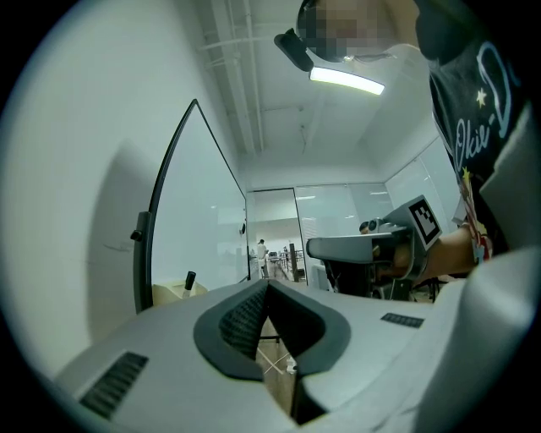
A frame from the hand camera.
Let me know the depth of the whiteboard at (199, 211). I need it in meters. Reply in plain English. The camera depth at the whiteboard at (199, 211) is 0.48 metres.
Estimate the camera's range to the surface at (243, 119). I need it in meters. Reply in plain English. The camera depth at the surface at (243, 119) is 1.76 metres.
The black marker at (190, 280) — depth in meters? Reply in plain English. Looking through the camera, the black marker at (190, 280) is about 0.21 metres away.
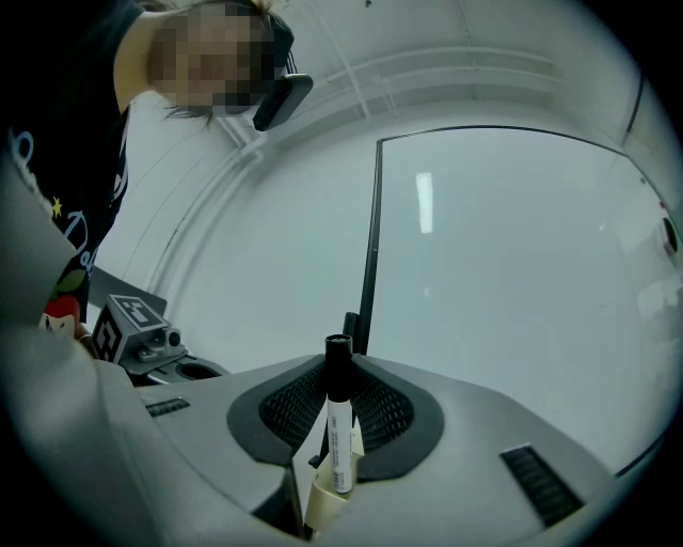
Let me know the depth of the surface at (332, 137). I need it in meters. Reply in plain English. The camera depth at the surface at (332, 137) is 1.36 metres.
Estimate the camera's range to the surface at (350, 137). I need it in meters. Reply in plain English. The camera depth at the surface at (350, 137) is 1.20 metres.
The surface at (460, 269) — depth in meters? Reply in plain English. Looking through the camera, the surface at (460, 269) is about 0.20 metres away.
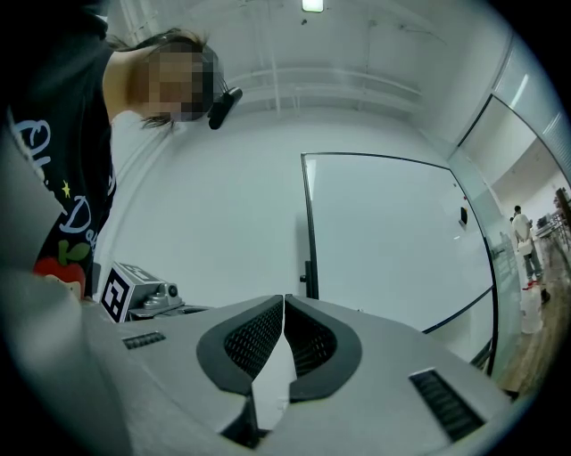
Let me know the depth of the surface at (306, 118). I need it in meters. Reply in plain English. The camera depth at the surface at (306, 118) is 1.35 metres.
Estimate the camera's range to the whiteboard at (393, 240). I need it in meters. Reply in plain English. The camera depth at the whiteboard at (393, 240) is 0.43 metres.
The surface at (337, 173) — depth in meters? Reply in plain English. Looking through the camera, the surface at (337, 173) is about 0.56 metres away.
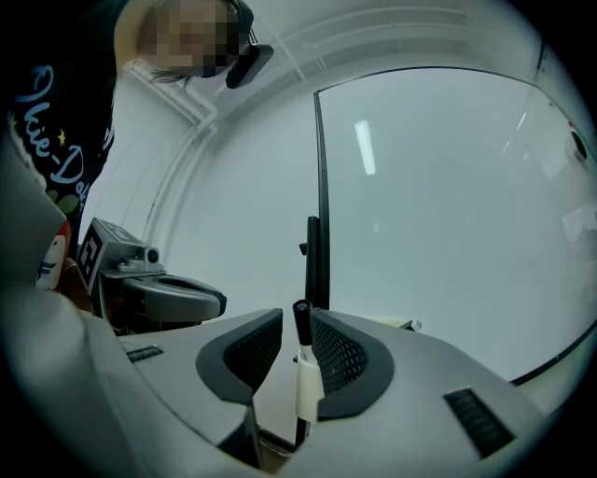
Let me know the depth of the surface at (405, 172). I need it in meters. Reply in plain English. The camera depth at the surface at (405, 172) is 0.19 metres.
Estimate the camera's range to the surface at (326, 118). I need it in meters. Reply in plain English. The camera depth at the surface at (326, 118) is 0.31 metres.
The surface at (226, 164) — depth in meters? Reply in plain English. Looking through the camera, the surface at (226, 164) is about 1.20 metres away.
